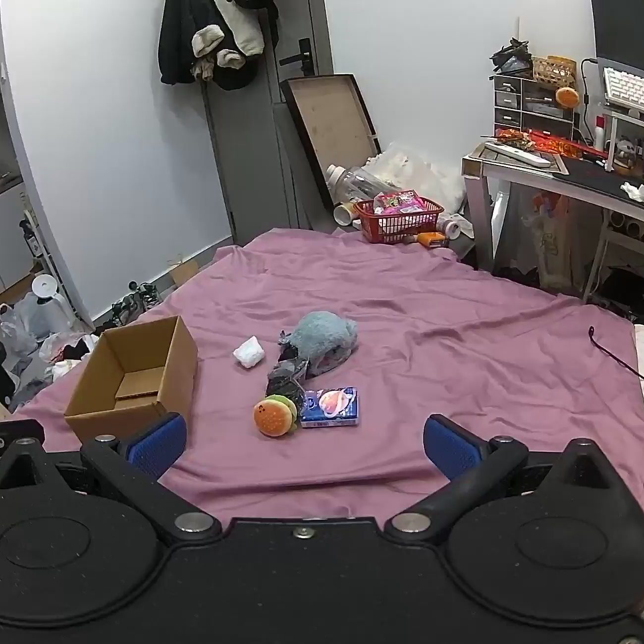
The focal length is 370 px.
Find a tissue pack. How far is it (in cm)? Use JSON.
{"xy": [333, 407], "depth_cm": 44.6}
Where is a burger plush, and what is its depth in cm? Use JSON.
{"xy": [276, 415], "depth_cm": 42.9}
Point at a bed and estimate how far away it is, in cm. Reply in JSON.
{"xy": [467, 347], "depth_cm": 51.4}
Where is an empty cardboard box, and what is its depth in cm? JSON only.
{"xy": [135, 377], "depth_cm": 58.7}
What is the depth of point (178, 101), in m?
1.43
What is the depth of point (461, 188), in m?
0.98
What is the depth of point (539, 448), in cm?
36.3
